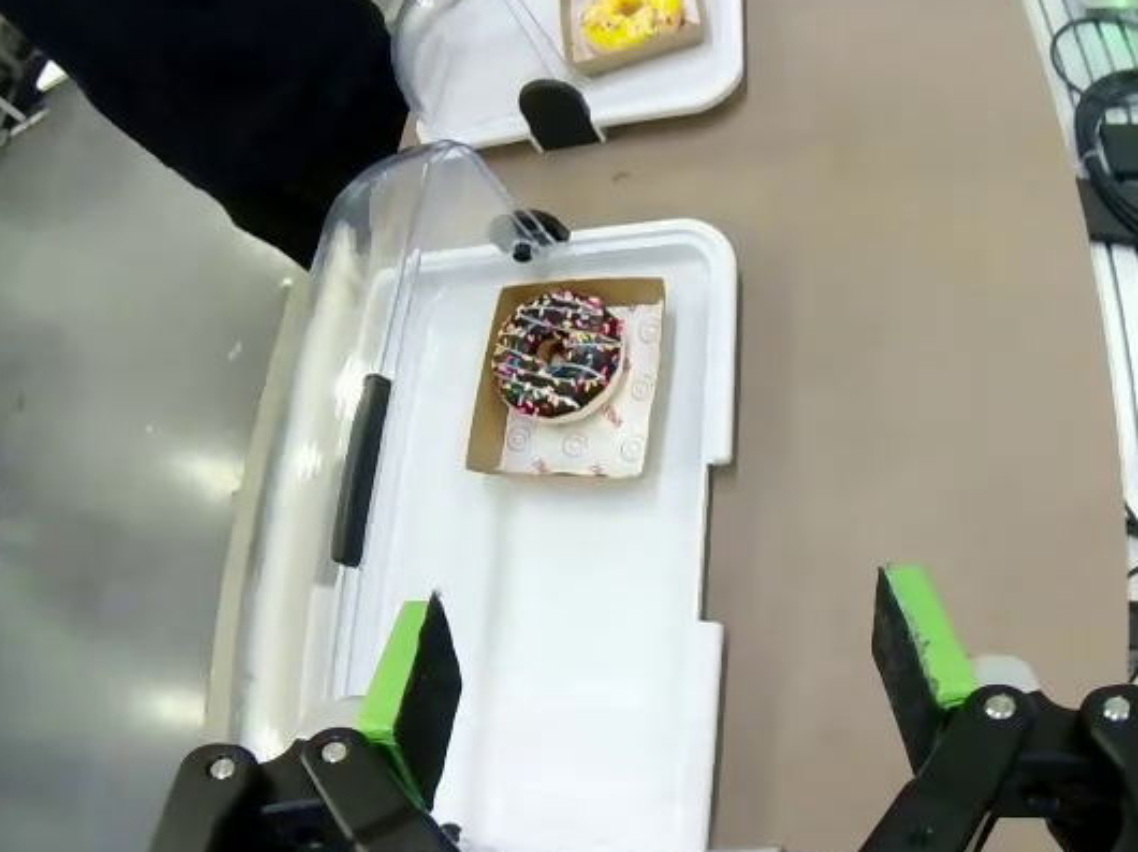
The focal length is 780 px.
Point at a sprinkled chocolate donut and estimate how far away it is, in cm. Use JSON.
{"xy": [555, 357], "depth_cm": 55.0}
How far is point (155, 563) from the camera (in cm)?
183.6
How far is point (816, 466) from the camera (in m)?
0.485
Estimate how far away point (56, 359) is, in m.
2.373
